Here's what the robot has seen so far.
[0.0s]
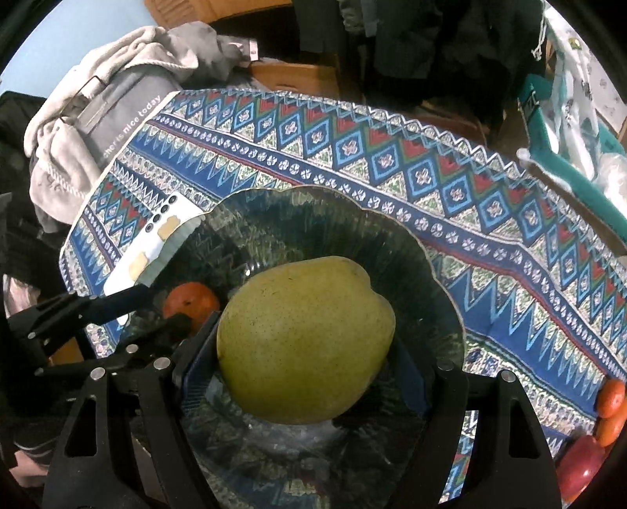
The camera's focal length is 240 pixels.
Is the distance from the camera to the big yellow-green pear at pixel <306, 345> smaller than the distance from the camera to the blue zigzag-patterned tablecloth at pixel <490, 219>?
yes
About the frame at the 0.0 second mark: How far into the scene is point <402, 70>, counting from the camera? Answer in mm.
294 mm
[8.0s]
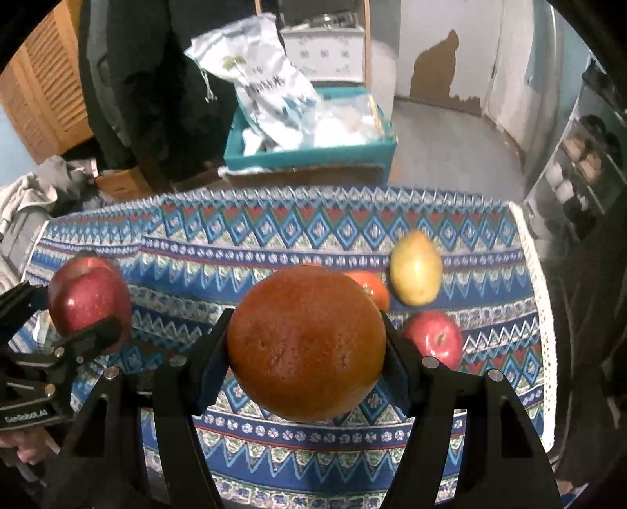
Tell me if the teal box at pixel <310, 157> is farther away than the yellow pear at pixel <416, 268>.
yes
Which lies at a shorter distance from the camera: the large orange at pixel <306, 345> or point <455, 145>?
the large orange at pixel <306, 345>
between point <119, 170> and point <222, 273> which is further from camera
point <119, 170>
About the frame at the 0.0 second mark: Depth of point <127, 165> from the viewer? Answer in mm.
298 mm
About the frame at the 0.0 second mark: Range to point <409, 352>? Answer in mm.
76 mm
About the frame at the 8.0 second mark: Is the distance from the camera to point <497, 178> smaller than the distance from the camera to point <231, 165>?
no
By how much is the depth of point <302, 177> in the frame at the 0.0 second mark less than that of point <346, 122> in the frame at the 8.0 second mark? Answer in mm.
222 mm
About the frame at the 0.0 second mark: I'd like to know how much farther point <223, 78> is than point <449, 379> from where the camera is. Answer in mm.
489 mm
